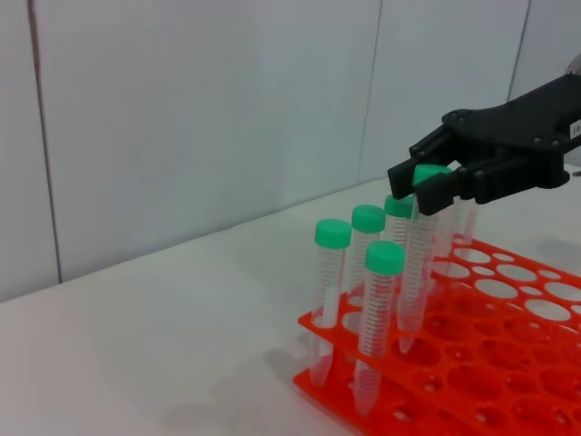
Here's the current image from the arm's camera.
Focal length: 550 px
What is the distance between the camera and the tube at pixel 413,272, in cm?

~34.2 centimeters.

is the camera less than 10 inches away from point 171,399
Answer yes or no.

No.

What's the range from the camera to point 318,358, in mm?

~349 millimeters.

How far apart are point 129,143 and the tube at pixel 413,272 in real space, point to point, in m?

~0.265 meters.

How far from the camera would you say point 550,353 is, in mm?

~333 millimeters.

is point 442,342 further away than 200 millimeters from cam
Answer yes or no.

Yes.

